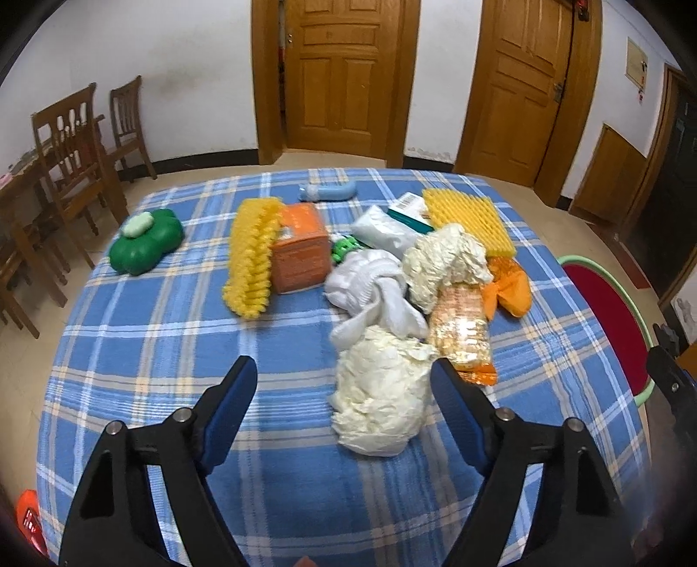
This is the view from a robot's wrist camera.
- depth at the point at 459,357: 15 cm
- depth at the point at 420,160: 157 cm
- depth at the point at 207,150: 159 cm
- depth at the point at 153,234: 22 cm
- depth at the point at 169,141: 149 cm
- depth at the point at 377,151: 174 cm
